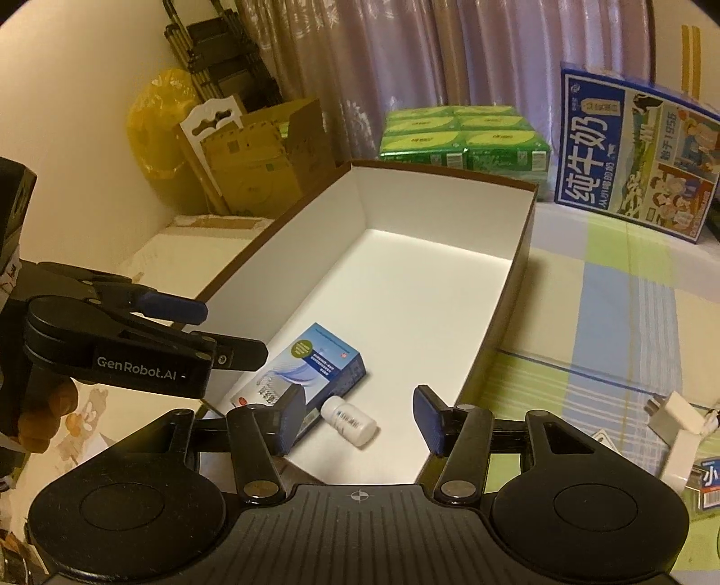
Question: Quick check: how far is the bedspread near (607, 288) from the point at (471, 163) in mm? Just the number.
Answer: 258

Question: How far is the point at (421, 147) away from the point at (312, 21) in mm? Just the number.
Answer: 1357

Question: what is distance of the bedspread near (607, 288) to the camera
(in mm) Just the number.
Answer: 334

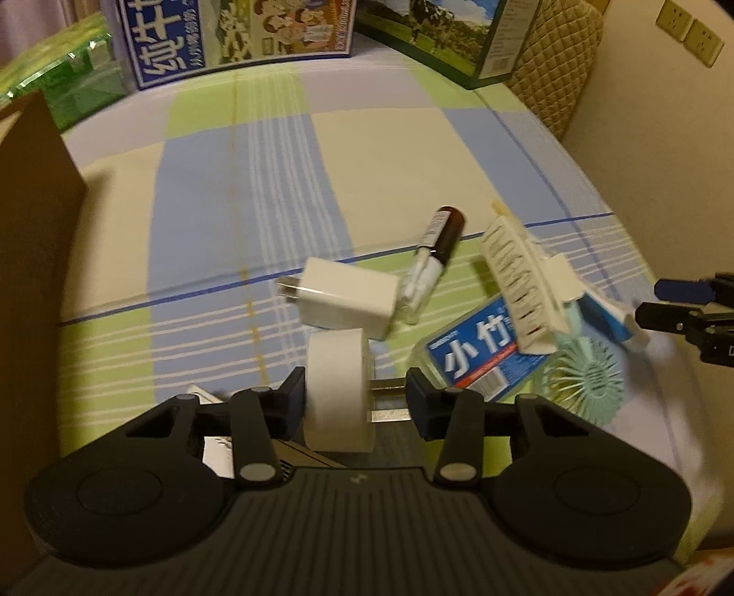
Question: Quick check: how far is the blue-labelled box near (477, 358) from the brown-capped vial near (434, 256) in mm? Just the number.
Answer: 74

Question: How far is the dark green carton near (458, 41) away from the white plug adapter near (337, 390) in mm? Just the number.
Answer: 420

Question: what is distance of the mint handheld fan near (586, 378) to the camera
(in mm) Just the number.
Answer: 170

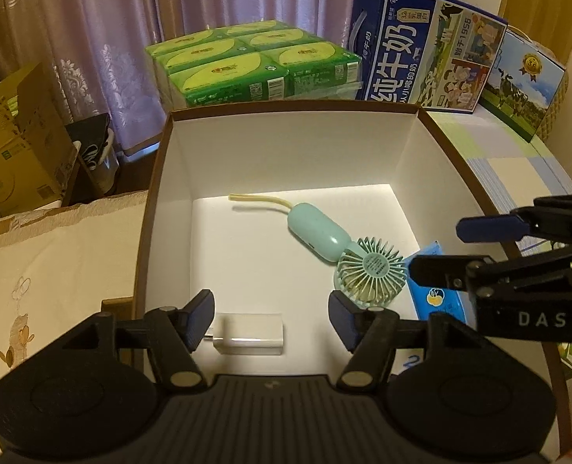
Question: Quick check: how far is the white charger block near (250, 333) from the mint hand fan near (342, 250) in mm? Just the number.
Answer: 113

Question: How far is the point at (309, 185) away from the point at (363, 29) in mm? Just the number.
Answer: 271

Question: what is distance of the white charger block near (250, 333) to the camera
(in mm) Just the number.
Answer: 196

